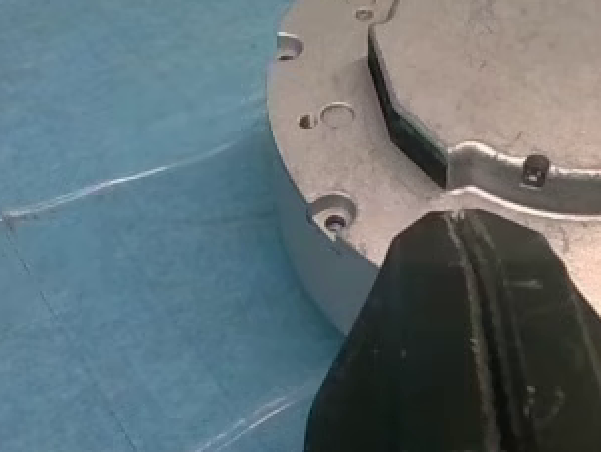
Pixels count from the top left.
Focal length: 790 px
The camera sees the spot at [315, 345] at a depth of 13.5cm.
